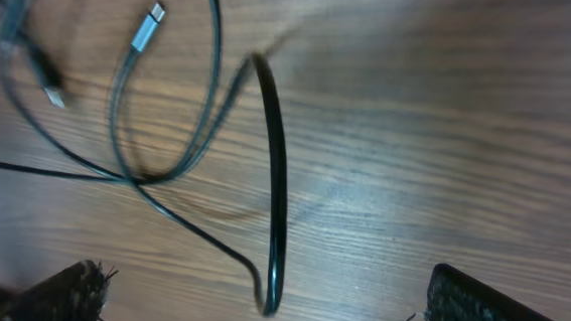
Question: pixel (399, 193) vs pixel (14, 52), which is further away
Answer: Pixel (14, 52).

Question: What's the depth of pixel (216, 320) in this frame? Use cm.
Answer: 32.6 cm.

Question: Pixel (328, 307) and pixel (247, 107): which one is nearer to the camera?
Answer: Pixel (247, 107).

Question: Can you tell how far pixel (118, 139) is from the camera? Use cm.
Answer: 24.2 cm.

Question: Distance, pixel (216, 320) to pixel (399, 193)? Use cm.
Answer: 23.9 cm.

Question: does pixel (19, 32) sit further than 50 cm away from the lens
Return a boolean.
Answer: False

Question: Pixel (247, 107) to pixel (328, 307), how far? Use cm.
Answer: 17.1 cm.

